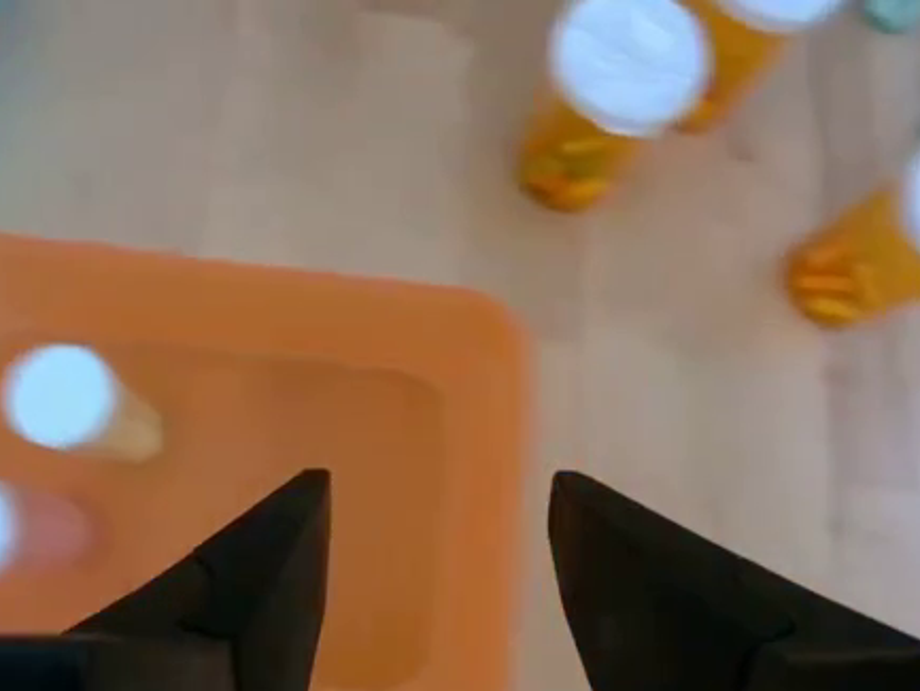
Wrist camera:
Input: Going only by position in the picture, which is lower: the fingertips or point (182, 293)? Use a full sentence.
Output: In the picture, the fingertips appear lower than point (182, 293).
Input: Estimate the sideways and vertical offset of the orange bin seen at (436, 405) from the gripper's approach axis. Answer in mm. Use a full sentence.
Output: The in-plane displacement from the gripper axis to the orange bin seen at (436, 405) amounts to 10 millimetres to the right and 34 millimetres down.
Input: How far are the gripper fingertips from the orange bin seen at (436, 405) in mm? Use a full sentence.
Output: The straight-line distance between the gripper tips and the orange bin seen at (436, 405) is 139 millimetres.
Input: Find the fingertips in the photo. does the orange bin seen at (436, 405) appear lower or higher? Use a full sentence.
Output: In the photo, the orange bin seen at (436, 405) appears higher than the fingertips.
